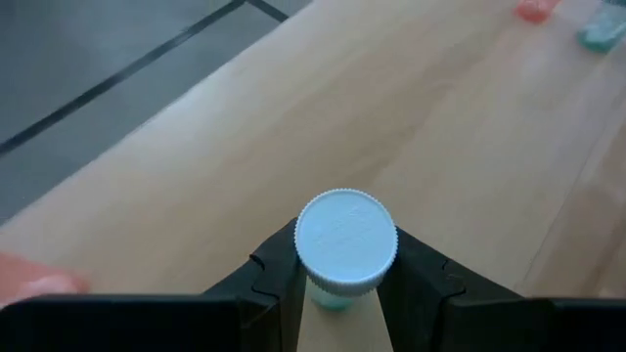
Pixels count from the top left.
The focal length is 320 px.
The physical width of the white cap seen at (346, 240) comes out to 2.6 centimeters.
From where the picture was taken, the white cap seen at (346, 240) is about 8.0 centimeters away.
